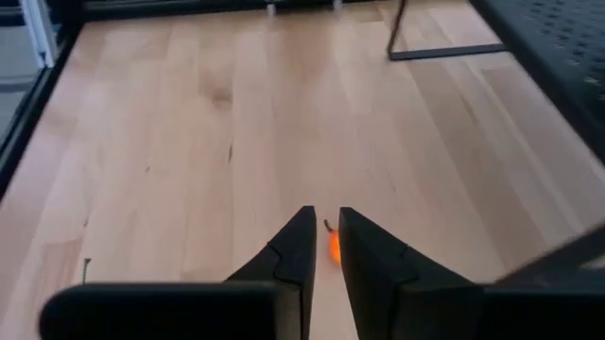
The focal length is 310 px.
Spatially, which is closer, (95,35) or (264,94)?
(264,94)

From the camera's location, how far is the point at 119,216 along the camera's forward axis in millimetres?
295

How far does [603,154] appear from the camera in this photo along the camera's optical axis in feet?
0.510

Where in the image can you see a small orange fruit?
[334,246]

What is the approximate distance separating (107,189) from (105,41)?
27.0cm

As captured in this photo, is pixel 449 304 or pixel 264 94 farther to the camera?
pixel 264 94

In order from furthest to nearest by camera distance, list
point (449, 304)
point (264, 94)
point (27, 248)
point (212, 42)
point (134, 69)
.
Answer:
point (212, 42)
point (134, 69)
point (264, 94)
point (27, 248)
point (449, 304)

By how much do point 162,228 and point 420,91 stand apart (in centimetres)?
33.8

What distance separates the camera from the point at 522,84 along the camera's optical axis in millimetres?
395

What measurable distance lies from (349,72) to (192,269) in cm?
30.5

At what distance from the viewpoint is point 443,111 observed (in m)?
0.370

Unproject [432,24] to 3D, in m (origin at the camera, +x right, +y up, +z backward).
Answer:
(0.202, 0.223, -0.469)

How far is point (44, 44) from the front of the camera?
41.4cm

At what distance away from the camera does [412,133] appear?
352mm

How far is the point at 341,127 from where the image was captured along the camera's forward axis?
358 mm

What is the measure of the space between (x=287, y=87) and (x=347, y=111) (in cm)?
8.5

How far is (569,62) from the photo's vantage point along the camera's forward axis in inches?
7.25

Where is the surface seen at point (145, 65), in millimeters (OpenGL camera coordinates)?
(-215, 142, -421)
